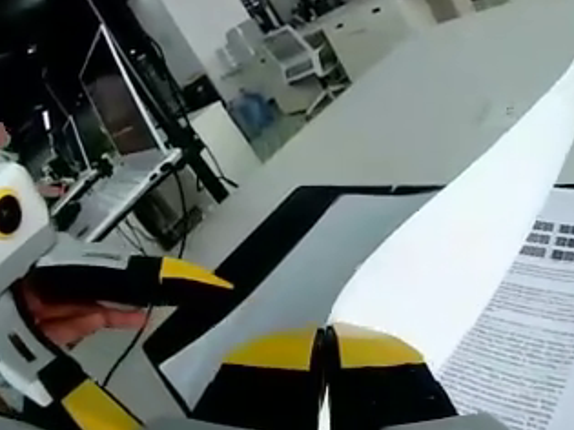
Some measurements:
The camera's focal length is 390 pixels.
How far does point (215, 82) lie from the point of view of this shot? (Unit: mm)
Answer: 4253 mm
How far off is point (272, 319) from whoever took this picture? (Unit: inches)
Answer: 14.0 in
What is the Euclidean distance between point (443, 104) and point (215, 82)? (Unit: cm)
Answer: 411.6 cm
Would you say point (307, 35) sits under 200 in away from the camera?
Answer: yes
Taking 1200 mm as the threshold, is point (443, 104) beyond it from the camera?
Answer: no
